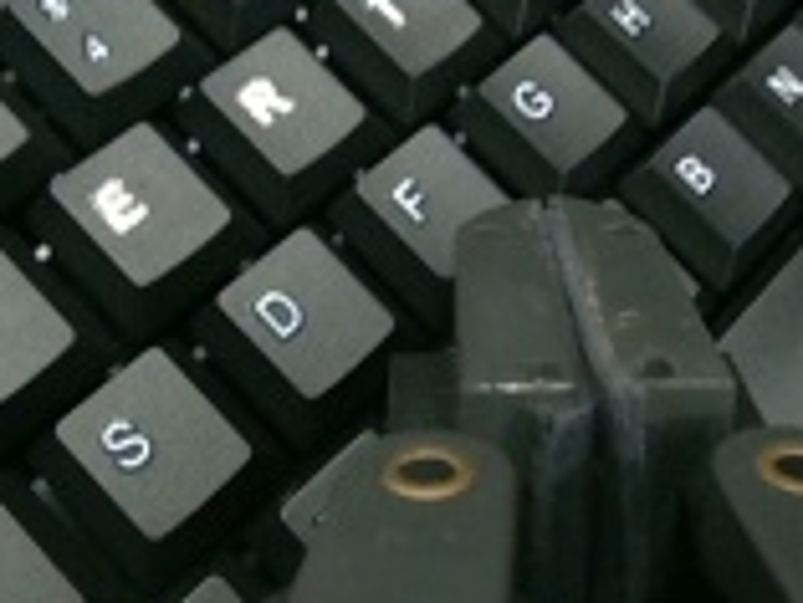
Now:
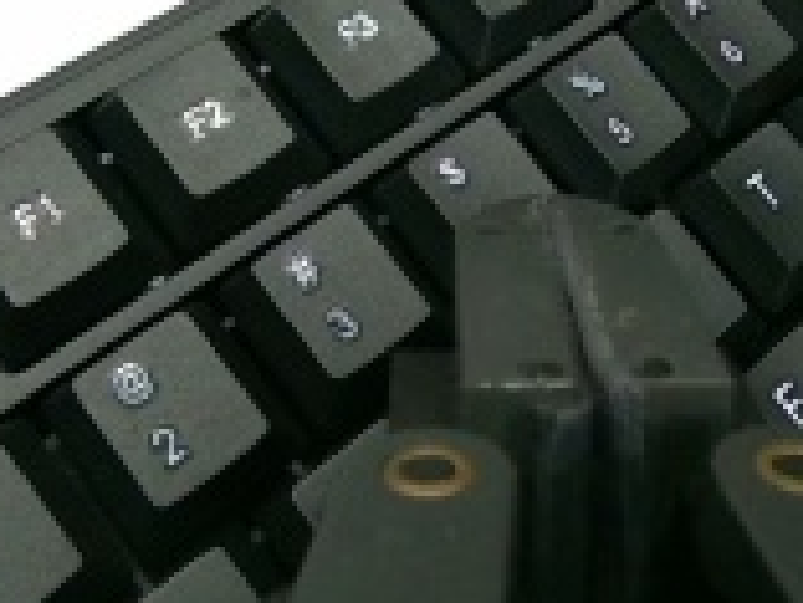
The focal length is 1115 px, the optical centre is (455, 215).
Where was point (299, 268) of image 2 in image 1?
out of view
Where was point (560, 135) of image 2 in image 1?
out of view
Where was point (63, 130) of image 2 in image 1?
out of view
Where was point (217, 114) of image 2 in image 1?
out of view
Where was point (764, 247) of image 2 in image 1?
[388, 61]
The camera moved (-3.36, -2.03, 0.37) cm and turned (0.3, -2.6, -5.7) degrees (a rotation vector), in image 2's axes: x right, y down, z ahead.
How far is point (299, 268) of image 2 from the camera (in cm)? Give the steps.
In image 1: out of view, so can't triangulate
Depth: about 10.6 cm
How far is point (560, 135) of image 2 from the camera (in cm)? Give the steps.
In image 1: out of view, so can't triangulate
Depth: about 12.0 cm
